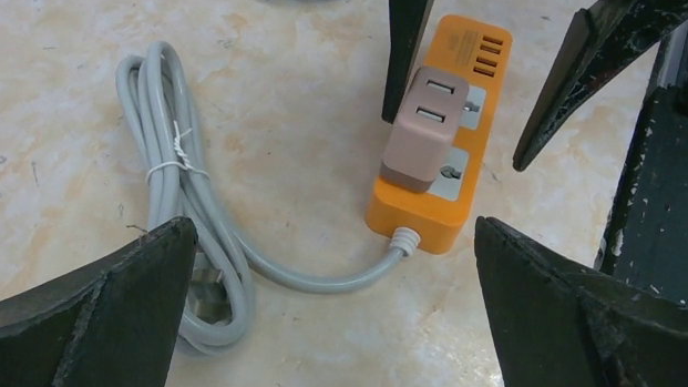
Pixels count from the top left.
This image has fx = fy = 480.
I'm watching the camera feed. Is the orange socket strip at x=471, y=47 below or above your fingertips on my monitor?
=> Above.
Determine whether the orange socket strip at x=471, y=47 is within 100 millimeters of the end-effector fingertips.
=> No.
